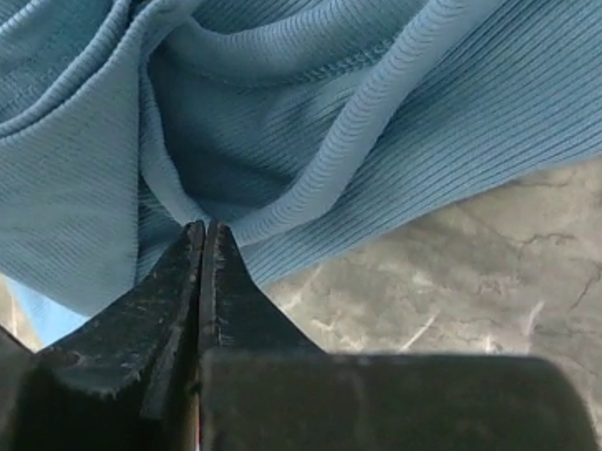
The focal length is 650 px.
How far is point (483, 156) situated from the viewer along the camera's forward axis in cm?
12.7

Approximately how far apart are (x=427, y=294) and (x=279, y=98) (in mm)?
59

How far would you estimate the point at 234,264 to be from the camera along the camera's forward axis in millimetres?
117

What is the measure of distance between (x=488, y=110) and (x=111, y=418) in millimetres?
99

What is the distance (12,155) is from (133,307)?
6.9 centimetres

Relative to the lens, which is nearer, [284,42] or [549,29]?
[549,29]

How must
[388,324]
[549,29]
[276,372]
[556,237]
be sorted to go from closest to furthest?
1. [276,372]
2. [549,29]
3. [556,237]
4. [388,324]

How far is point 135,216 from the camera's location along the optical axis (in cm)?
18.1

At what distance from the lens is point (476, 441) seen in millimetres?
33

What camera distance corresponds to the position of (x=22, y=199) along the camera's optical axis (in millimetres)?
155

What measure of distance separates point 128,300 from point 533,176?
86 millimetres

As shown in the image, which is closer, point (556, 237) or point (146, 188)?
point (556, 237)

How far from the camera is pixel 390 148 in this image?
14.3cm

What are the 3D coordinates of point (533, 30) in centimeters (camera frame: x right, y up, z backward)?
(4.0, 3.4, -11.4)

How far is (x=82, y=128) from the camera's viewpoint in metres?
0.143

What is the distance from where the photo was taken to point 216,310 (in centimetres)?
9.4

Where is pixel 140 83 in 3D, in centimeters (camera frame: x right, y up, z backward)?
(-3.9, 3.4, -15.3)

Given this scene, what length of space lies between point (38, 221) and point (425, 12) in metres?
0.109

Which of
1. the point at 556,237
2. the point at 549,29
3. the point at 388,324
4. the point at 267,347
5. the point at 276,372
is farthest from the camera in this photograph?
the point at 388,324

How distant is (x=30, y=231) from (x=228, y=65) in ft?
0.223

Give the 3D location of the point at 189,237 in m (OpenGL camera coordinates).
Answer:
(-0.023, -0.002, -0.132)

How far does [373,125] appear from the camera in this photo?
0.132m
